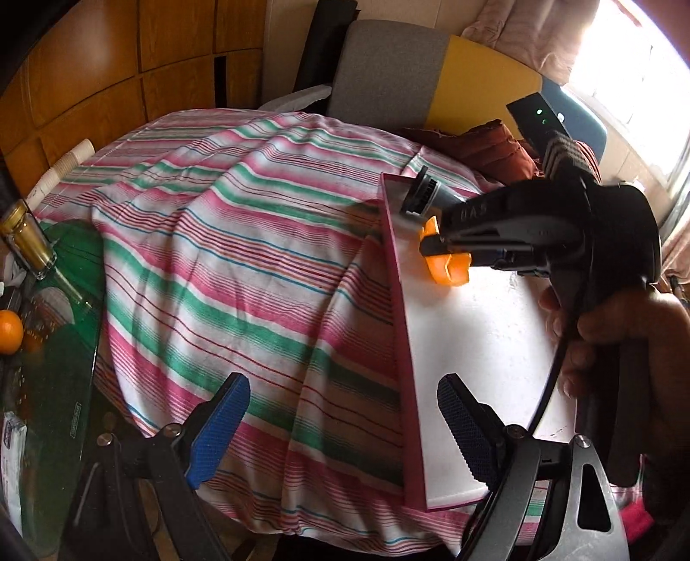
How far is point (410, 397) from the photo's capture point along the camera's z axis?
5.31 inches

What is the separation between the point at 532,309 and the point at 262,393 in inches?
9.81

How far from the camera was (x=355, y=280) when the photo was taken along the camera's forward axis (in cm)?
19.8

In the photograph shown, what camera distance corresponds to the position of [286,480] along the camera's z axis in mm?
118

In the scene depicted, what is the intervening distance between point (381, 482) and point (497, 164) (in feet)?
1.576

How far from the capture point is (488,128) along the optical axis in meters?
0.329

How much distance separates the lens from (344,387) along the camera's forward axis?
15.5cm

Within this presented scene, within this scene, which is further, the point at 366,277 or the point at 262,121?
the point at 262,121

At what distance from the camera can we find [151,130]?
0.407m

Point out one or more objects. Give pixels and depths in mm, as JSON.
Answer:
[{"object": "striped bedcover", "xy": [241, 259], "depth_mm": 209}]

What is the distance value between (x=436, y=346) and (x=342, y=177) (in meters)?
0.233

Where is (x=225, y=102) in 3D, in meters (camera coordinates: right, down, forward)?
(-0.499, -0.845, 0.810)

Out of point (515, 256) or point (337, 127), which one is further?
point (337, 127)

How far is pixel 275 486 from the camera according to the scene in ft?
0.395

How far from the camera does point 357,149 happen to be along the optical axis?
1.166ft

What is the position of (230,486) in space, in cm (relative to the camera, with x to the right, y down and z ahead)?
(-6.6, 10.8, 11.8)

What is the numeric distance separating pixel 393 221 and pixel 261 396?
0.198 meters

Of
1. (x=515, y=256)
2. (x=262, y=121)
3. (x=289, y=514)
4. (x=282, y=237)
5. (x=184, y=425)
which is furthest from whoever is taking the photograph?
(x=262, y=121)
